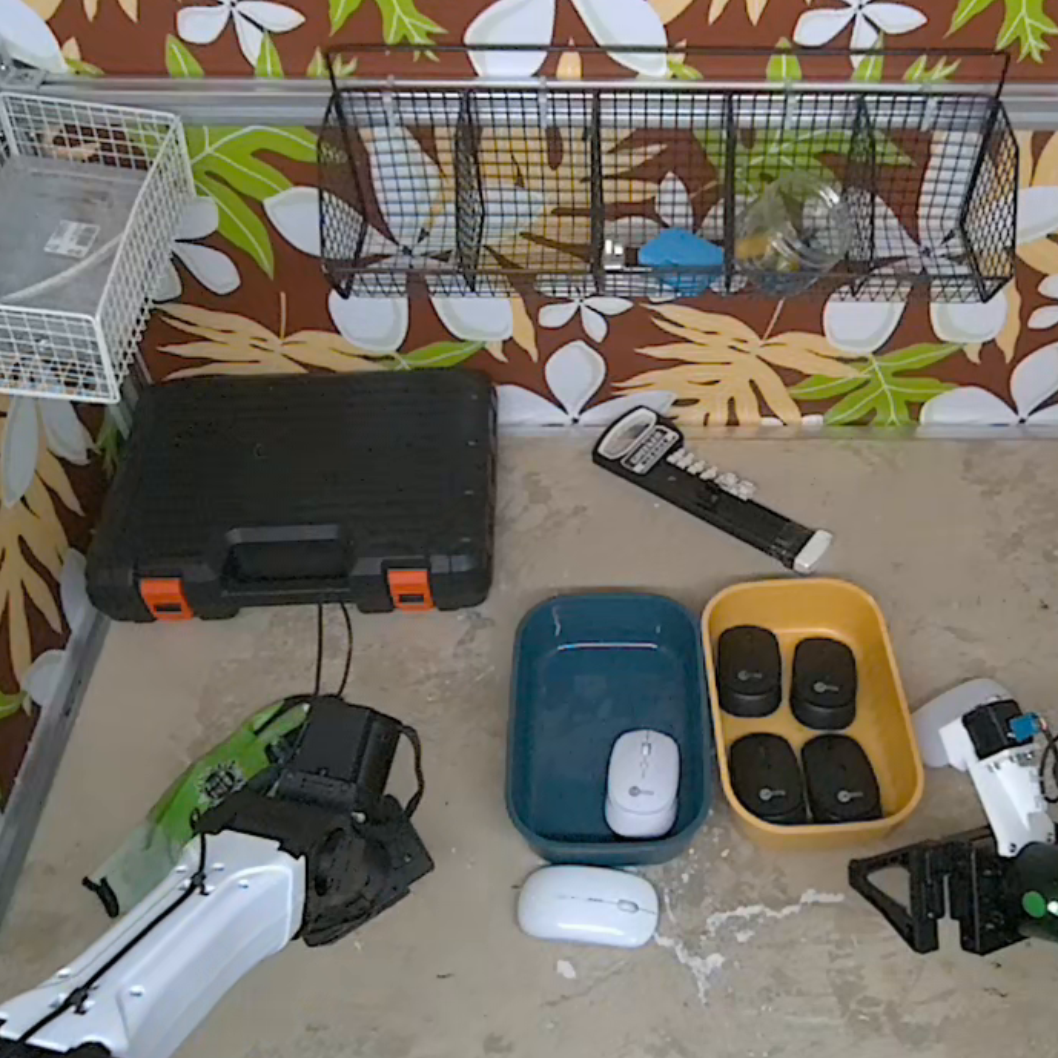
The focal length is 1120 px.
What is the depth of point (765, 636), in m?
1.047
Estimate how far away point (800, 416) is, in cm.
125.6
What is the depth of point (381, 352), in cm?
118.5
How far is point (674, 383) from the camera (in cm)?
122.3
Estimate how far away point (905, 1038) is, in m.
0.840
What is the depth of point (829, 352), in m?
1.182
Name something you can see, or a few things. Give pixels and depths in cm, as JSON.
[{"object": "yellow plastic storage box", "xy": [856, 613], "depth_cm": 101.1}, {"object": "teal plastic storage box", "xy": [587, 670], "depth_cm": 102.0}, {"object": "black mouse", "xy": [839, 786], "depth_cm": 92.7}, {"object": "black mouse", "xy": [825, 670], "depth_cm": 101.5}, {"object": "black mouse in yellow box", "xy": [763, 768], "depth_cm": 95.2}, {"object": "black mouse", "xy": [748, 661], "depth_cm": 102.2}]
